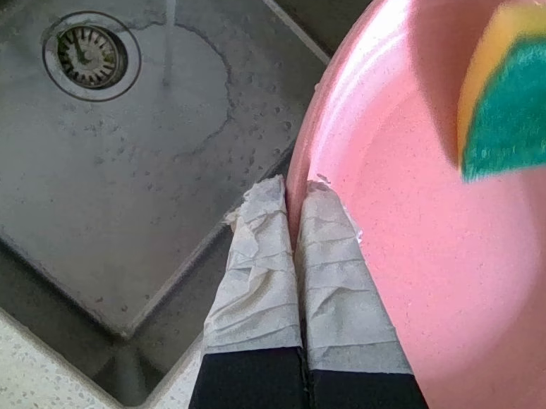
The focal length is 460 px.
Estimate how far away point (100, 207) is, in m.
0.561
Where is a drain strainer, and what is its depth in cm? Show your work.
Position in the image: (91, 52)
Endpoints: (43, 56), (140, 56)
Size in pixels = 140 - 43 = 97 px
Actual size ≈ 11.8 cm
Distance from the camera = focal length × actual size / size in pixels = 460 × 11.8 / 97 = 56.0 cm
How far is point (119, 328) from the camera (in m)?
0.547
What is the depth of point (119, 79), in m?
0.590
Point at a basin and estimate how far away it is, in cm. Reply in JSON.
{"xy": [63, 170], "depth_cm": 55.7}
